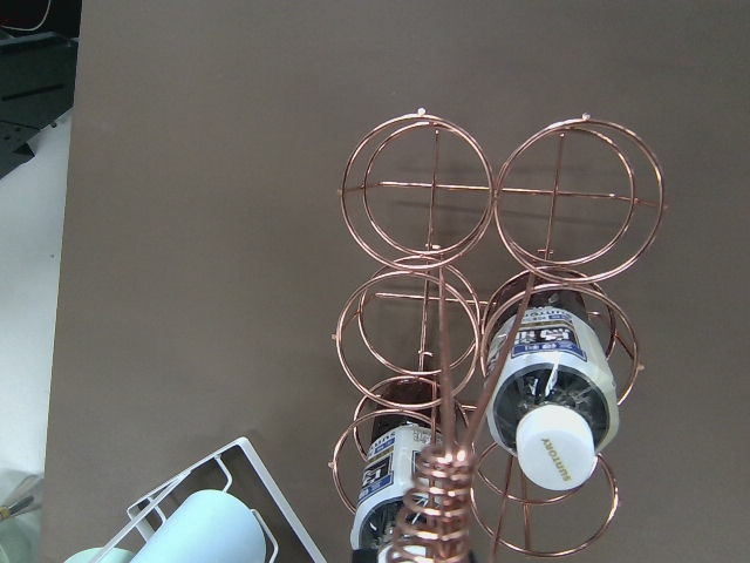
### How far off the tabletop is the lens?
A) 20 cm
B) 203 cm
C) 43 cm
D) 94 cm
C) 43 cm

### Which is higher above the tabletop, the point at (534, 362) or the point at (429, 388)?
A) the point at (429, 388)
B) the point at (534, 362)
B) the point at (534, 362)

